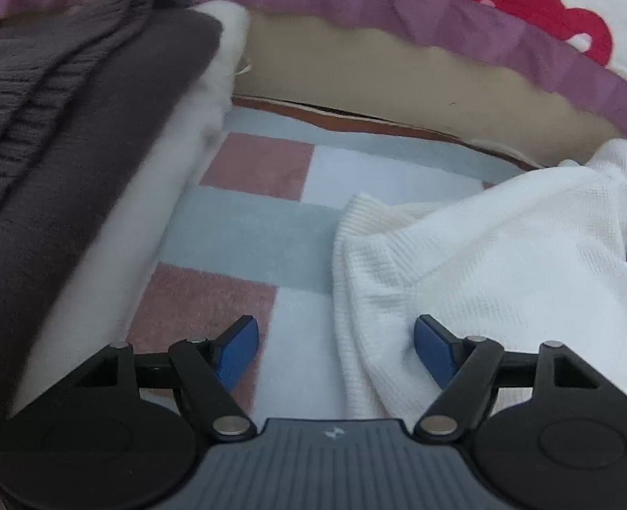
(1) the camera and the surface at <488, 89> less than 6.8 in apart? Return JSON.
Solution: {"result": false}
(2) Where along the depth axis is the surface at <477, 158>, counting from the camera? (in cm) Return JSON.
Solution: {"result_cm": 25.1}
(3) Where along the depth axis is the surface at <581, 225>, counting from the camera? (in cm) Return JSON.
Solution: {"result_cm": 16.5}
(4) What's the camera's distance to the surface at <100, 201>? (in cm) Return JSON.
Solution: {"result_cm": 11.7}
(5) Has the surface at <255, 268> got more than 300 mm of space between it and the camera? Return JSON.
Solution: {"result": false}
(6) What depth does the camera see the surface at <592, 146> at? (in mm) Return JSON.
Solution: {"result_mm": 261}
